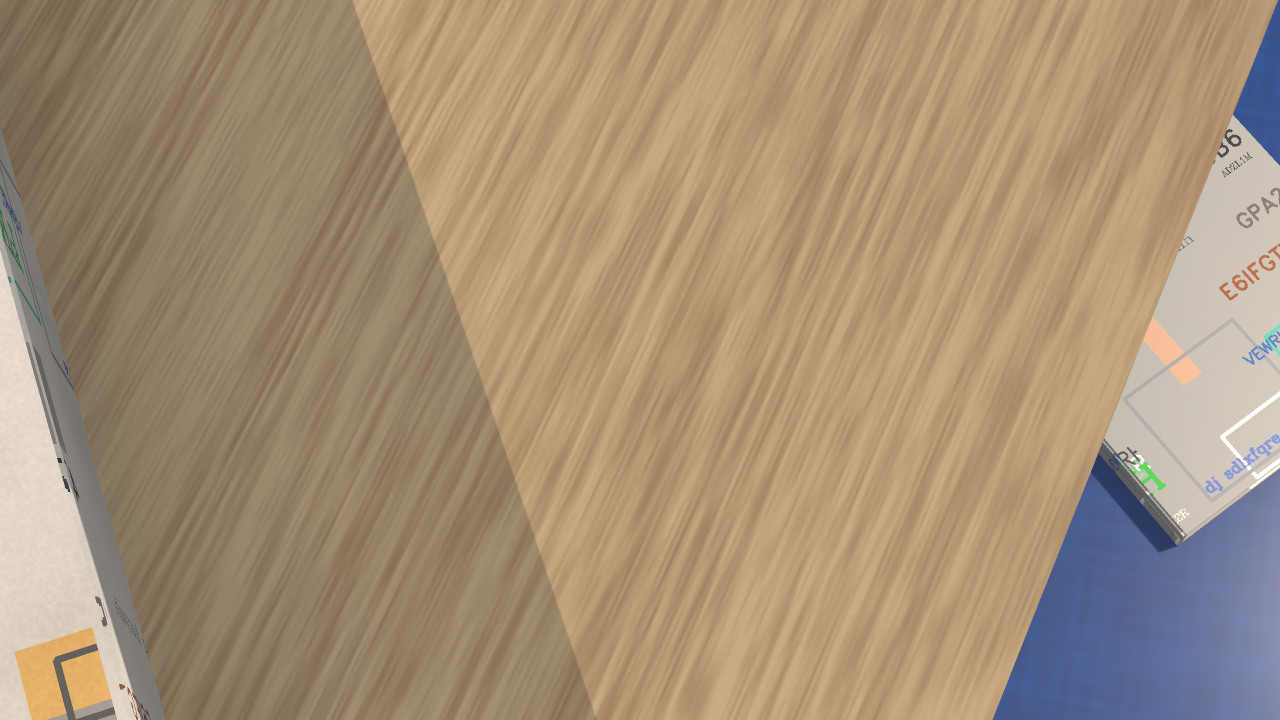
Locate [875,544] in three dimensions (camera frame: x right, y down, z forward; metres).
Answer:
(0.039, 0.030, 0.419)

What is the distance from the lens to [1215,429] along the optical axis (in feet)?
3.073

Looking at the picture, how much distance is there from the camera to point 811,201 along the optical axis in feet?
1.447

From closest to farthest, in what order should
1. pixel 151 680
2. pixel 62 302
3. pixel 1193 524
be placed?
1. pixel 151 680
2. pixel 62 302
3. pixel 1193 524

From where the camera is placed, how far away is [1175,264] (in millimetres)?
960

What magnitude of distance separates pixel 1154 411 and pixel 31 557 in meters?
0.628

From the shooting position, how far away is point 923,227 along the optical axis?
1.441 feet

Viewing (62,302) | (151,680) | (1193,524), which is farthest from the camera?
(1193,524)

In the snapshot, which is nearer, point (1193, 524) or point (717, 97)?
point (717, 97)

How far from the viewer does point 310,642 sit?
0.414m

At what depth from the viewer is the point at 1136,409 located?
3.083 feet

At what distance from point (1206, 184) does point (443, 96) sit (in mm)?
580

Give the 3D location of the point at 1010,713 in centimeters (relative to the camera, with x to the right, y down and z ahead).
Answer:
(13.2, 12.6, 91.2)

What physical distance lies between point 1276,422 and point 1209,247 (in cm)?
7.2

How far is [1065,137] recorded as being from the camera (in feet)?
1.460

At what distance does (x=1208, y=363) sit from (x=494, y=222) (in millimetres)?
559

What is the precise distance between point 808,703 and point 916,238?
0.274 feet

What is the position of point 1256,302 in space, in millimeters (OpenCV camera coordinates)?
(230, -21, 954)

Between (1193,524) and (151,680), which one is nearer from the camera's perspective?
(151,680)

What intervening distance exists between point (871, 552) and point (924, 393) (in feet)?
0.096

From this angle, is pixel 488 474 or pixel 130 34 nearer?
pixel 488 474

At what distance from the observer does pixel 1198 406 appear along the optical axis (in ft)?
3.084

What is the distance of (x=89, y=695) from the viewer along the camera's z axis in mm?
369
